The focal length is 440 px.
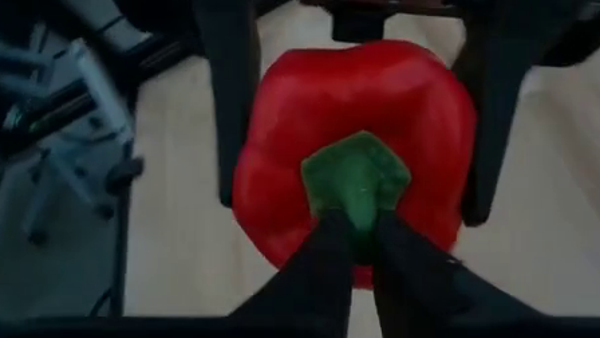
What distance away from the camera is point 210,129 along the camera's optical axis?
1.804 ft

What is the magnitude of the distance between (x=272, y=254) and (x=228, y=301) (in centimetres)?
31.4

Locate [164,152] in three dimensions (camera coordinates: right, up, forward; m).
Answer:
(-0.175, 0.022, 0.571)

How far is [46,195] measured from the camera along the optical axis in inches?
84.05

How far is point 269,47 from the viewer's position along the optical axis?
1.882 ft

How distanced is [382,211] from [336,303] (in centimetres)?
4.5

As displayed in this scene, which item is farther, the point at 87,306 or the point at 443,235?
the point at 87,306

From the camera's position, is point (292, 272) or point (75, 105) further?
point (75, 105)

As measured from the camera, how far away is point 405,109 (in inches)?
4.55

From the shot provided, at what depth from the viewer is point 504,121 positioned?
0.128m

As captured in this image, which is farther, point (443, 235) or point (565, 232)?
point (565, 232)

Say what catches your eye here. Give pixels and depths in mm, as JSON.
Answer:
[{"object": "green stem", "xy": [355, 177], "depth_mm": 110}]

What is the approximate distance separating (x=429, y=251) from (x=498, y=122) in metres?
0.066

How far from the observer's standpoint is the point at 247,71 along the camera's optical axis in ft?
0.433

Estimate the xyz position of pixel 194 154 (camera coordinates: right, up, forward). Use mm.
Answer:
(-128, 18, 541)

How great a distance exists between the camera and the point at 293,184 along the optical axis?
122mm

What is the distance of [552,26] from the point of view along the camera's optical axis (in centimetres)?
12.8
